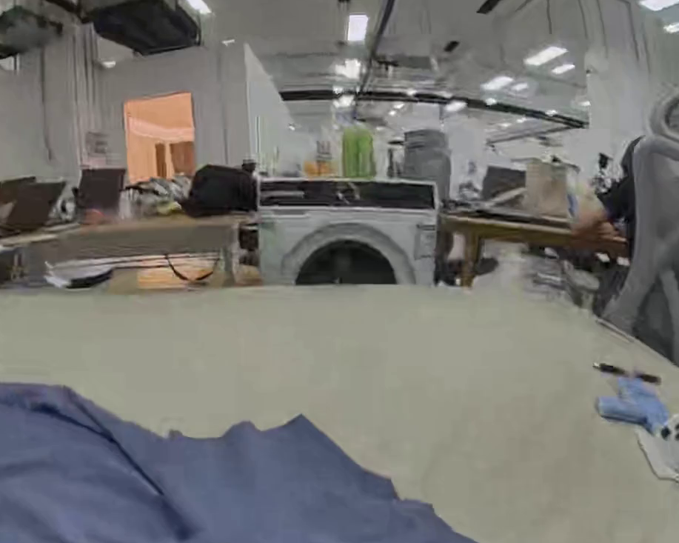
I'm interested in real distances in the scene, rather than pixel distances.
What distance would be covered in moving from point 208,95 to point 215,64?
508 mm

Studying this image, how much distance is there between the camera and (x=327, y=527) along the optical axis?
27.1 cm

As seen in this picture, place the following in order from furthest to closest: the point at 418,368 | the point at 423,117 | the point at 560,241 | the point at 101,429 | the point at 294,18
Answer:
the point at 423,117
the point at 294,18
the point at 560,241
the point at 418,368
the point at 101,429

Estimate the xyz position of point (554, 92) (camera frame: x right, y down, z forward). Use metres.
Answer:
(4.381, -3.658, 7.521)

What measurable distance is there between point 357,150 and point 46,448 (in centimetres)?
123.8

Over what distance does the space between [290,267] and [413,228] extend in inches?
16.87

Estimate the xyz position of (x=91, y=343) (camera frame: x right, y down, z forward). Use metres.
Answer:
(-0.422, 0.112, 0.625)

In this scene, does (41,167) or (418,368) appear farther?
(41,167)

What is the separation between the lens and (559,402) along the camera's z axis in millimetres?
503

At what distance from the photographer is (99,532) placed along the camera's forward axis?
227 mm

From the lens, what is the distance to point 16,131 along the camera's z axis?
4.54m

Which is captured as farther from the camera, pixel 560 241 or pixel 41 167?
pixel 41 167

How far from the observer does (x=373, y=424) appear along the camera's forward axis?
0.43 metres

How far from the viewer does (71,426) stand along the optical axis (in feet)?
1.16

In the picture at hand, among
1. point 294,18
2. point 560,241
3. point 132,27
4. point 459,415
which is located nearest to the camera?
point 459,415

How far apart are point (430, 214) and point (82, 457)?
4.126 ft

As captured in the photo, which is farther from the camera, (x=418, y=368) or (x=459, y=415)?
(x=418, y=368)

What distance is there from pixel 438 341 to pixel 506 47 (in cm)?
888.6

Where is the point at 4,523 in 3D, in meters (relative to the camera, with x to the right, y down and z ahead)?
(-0.249, 0.184, 0.204)

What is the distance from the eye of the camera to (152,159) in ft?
19.61

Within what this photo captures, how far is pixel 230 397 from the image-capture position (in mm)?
471

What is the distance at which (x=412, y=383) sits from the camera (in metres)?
0.54

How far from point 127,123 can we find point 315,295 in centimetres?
619.5
